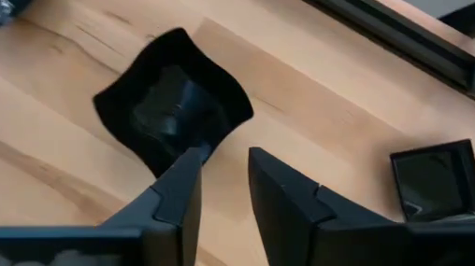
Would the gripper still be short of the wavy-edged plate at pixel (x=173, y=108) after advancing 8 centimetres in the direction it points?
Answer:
Yes.
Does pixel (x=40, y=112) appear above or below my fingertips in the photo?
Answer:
Above.
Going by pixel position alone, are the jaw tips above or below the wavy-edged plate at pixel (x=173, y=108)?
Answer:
Below.
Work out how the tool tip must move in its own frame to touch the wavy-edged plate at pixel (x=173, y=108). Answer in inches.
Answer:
left 1.4, down 1.1, forward 5.3
